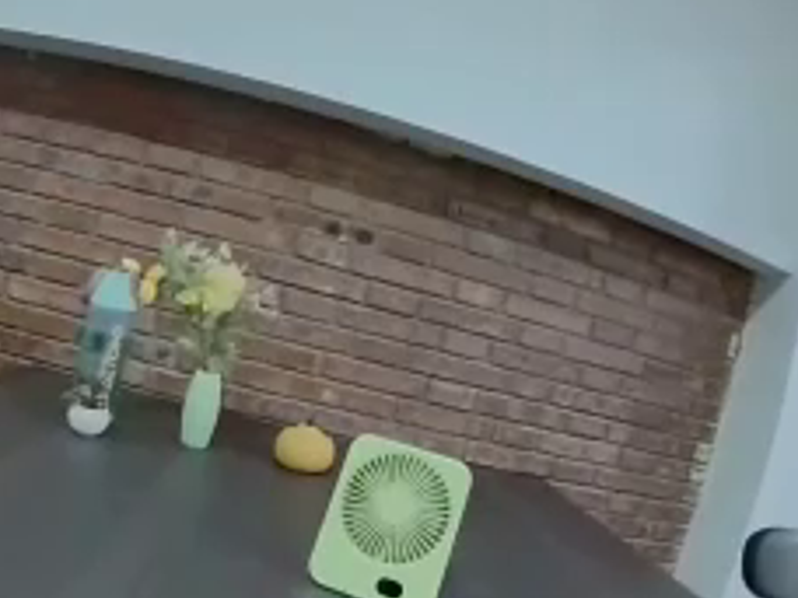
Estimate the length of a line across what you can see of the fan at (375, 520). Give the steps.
Real size ≈ 13.5 cm
Edge pixels: (329, 507), (453, 544)
Apparent size = √((453 − 329)² + (544 − 507)²) = 129 px
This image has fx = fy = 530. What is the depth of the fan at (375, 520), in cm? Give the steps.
Distance = focal length × real size ÷ apparent size = 530 × 13.5 ÷ 129 = 55.5 cm
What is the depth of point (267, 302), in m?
0.942
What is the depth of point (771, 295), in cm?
128.2
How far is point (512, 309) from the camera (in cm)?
122.8
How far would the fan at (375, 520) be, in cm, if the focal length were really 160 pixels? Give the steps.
Distance = focal length × real size ÷ apparent size = 160 × 13.5 ÷ 129 = 16.7 cm
